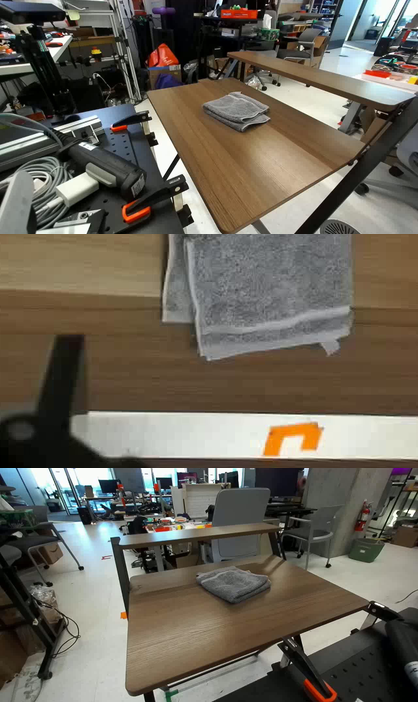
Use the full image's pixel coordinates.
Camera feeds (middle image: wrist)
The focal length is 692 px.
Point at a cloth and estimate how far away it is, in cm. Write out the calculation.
Position in the image: (271, 268)
Edges: (164, 281), (353, 272)
Size in pixels = √((353 - 164)² + (281 - 272)²) = 189 px
True size ≈ 19.8 cm
Distance = focal length × true size / size in pixels = 692 × 19.8 / 189 = 72.5 cm
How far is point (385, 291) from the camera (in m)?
0.758
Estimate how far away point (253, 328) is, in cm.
75.6
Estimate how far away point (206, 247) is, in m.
0.686
